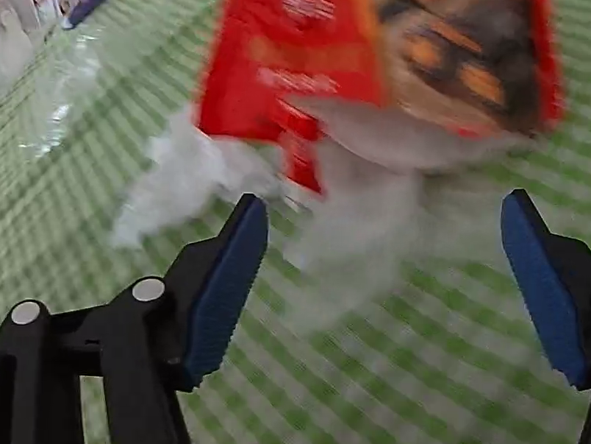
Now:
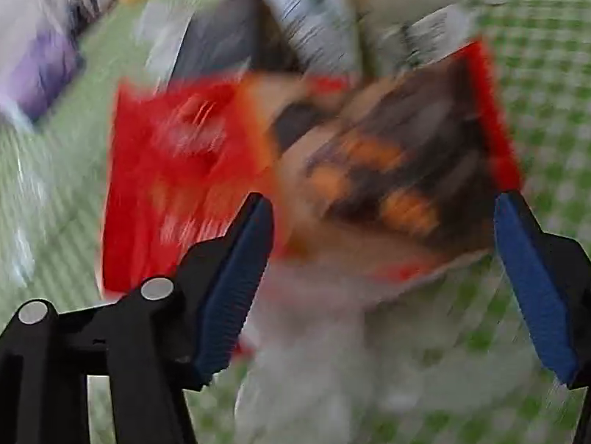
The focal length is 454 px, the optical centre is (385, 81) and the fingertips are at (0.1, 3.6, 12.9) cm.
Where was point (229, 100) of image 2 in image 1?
out of view
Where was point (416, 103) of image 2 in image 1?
[494, 10]
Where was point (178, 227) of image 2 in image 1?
[275, 74]
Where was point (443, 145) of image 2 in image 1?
[512, 45]
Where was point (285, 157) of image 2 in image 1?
[387, 23]
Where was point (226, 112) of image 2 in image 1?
out of view
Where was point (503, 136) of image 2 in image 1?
[550, 58]
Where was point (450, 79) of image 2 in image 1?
[519, 2]
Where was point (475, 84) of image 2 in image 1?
[536, 12]
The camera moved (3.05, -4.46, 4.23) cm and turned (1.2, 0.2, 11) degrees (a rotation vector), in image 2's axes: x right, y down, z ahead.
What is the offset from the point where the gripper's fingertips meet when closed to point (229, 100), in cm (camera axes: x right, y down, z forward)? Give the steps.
Same point in image 1: out of view, so can't triangulate
Estimated depth: about 17.0 cm
Right of the camera: about -6.1 cm
Down from the camera: about 0.7 cm
Offset = (right, down, depth) - fingertips = (-6.1, 0.7, 17.0) - (0.1, 3.6, 12.9) = (-6.2, -2.9, 4.1) cm
If I closed now, would that point be between the fingertips? no
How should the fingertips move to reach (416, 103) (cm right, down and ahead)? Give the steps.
Same point in image 1: (494, 10)
Lens distortion: small
With the camera's turn undone = (494, 10) rotated by (-1.2, -0.2, -11) degrees = (477, 0)
Shift in y = 0 - 103 = -103 px
Pixels from centre = 0 - 81 = -81 px
Depth = (focal length * move down - pixels from centre * move ahead) / shift = (454 * (-4.46) - (-81) * 4.23) / (-103) = (-2024.84 - (-342.63)) / (-103) = -1682.21 / (-103) = 16.3 cm
Right of the camera = (x - centre x) * depth / focal length = (416 - 385) * 16.3 / 454 = 1.1 cm
Down from the camera = (y - centre y) * depth / focal length = (103 - 81) * 16.3 / 454 = 0.8 cm
Offset = (right, down, depth) - fingertips = (1.1, 0.8, 16.3) - (0.1, 3.6, 12.9) = (1.0, -2.8, 3.4) cm
If I closed now, would that point be between the fingertips? no
